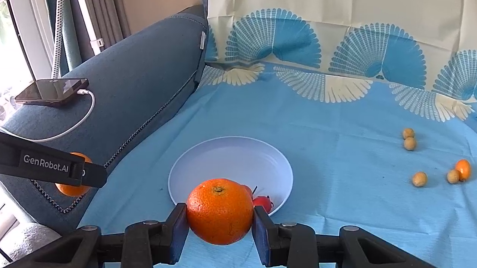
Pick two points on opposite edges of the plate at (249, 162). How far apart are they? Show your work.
True size ≈ 19.7 cm
Edges: (173, 166), (292, 180)
Size in pixels = sqrt((292 - 173)^2 + (180 - 166)^2) = 120 px
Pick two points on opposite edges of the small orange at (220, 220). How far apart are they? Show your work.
True size ≈ 3.3 cm
Edges: (220, 178), (220, 244)
Size in pixels = 244 - 178 = 66 px
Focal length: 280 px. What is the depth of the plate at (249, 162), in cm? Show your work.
Distance from the camera = focal length * true size / size in pixels = 280 * 19.7 / 120 = 46.0 cm
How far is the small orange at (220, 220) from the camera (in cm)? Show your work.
Distance from the camera = focal length * true size / size in pixels = 280 * 3.3 / 66 = 14.0 cm
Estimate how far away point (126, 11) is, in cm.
105.8
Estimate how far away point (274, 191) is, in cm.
42.4
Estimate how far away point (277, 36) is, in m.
0.68
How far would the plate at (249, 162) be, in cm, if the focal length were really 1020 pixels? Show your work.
Distance from the camera = focal length * true size / size in pixels = 1020 * 19.7 / 120 = 167.4 cm
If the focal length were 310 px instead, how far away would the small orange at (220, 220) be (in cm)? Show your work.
Distance from the camera = focal length * true size / size in pixels = 310 * 3.3 / 66 = 15.5 cm
